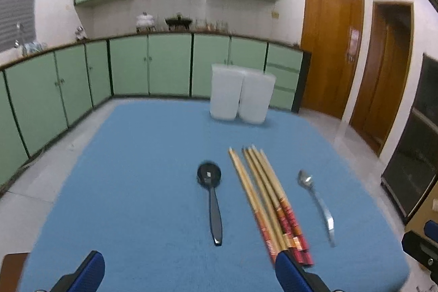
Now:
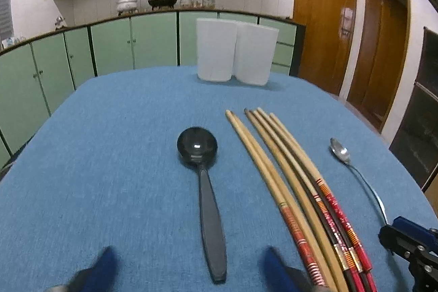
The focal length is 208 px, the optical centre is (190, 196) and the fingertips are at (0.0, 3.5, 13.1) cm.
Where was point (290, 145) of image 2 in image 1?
[268, 175]
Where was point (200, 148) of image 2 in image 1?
[211, 176]
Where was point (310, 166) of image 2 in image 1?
[278, 189]
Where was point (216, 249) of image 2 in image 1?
[217, 229]
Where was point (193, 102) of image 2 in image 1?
[204, 138]
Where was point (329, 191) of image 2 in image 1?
[287, 205]
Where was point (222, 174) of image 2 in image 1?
[223, 191]
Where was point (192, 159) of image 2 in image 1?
[205, 182]
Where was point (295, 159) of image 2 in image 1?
[269, 184]
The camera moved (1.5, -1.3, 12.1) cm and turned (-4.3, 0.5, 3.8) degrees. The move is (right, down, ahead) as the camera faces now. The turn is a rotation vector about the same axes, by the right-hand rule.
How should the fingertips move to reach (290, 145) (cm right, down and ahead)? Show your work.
Same point in image 1: (268, 175)
Lens distortion: too large to triangulate
Depth ≈ 19.5 cm
Right of the camera ≈ 10.5 cm
Down from the camera ≈ -5.4 cm
From the fingertips = (right, down, depth) - fingertips = (10.5, -5.4, 19.5) - (0.0, 3.5, 13.1) = (10.5, -8.9, 6.4) cm
Between the fingers? no
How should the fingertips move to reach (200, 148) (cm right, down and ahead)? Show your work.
Same point in image 1: (211, 176)
Lens distortion: too large to triangulate
Depth ≈ 17.2 cm
Right of the camera = (x - centre x) × depth / focal length = (200 - 190) × 17.2 / 208 = 0.8 cm
Down from the camera = (y - centre y) × depth / focal length = (148 - 196) × 17.2 / 208 = -4.0 cm
From the fingertips = (right, down, depth) - fingertips = (0.8, -4.0, 17.2) - (0.0, 3.5, 13.1) = (0.8, -7.5, 4.1) cm
Between the fingers? no
